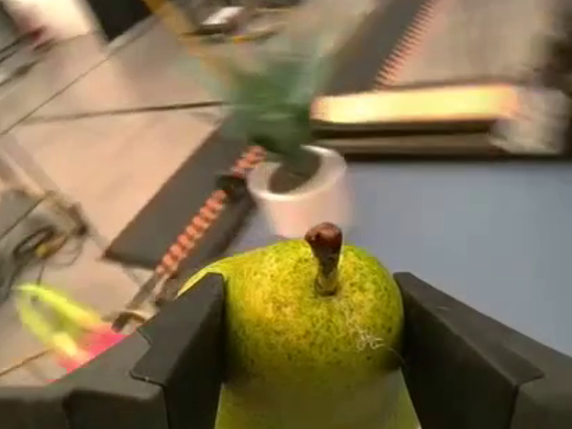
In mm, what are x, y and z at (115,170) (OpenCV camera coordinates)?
(-1122, -292, 2927)

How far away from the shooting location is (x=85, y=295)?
6.635ft

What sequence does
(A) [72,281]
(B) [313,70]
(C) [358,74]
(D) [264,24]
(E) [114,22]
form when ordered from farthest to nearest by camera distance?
(E) [114,22]
(D) [264,24]
(C) [358,74]
(A) [72,281]
(B) [313,70]

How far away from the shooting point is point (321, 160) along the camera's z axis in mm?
504

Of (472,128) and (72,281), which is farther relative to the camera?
(72,281)

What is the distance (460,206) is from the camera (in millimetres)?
489

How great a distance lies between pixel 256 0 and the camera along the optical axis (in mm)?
4334

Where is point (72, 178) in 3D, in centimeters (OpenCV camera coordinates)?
(-148.0, -25.0, 306.5)

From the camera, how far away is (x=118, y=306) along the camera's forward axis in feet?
6.176

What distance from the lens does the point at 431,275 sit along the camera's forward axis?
0.434 m

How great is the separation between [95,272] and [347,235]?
74.82 inches

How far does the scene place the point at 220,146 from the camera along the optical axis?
264.9 cm

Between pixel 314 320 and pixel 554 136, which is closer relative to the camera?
pixel 314 320

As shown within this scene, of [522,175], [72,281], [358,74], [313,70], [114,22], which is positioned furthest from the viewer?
[114,22]

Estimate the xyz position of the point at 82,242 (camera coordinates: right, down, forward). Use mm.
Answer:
(-1097, 150, 2377)

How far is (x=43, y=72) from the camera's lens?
4792mm

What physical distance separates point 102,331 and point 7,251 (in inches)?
101.92

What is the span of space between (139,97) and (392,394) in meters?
4.069

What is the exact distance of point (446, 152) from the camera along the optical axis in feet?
1.802

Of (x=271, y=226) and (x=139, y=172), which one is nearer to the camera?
(x=271, y=226)

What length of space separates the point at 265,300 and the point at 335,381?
0.020 meters

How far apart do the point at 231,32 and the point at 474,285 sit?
4.147m

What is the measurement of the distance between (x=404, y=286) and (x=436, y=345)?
0.060 feet
